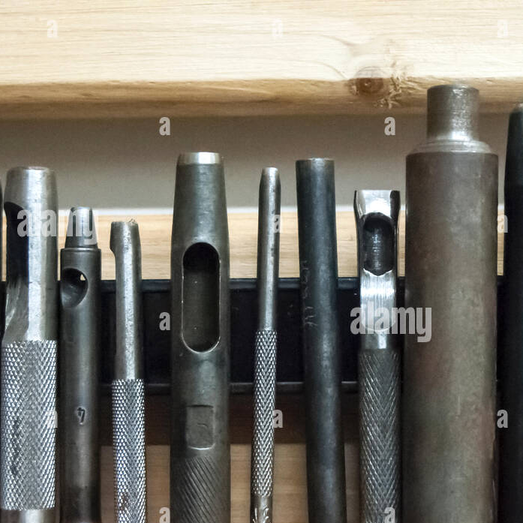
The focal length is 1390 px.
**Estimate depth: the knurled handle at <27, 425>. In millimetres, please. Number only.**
394

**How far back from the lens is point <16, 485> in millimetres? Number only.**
394

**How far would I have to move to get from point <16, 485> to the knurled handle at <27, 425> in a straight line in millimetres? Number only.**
17

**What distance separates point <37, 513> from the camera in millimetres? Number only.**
395

